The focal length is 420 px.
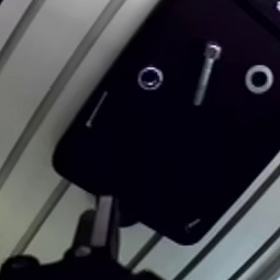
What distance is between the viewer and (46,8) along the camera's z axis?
303 millimetres

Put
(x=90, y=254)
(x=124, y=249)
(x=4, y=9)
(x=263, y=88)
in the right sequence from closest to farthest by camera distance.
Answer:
(x=90, y=254), (x=4, y=9), (x=263, y=88), (x=124, y=249)

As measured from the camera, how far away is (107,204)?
0.158 meters

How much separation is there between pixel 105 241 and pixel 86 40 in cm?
22.0

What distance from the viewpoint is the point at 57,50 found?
1.039 feet

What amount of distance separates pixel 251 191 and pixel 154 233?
98mm

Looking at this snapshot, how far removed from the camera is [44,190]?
0.362 m

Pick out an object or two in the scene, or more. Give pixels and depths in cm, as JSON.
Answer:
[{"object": "nut", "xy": [150, 79], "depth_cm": 31.9}, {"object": "washer", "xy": [259, 79], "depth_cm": 32.5}, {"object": "black tray", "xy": [157, 167], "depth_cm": 34.7}]

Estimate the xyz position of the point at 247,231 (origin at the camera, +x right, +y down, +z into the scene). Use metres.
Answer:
(0.104, 0.087, 0.391)

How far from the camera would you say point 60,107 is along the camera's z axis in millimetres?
334

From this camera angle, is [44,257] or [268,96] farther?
[44,257]

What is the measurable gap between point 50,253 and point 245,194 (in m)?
0.191

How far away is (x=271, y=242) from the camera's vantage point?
0.401 m

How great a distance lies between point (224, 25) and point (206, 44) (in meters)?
0.021

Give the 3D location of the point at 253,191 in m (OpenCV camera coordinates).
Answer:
(0.103, 0.047, 0.375)

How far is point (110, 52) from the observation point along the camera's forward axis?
31.9cm

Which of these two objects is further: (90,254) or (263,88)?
(263,88)

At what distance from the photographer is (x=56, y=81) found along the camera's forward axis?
0.332 m
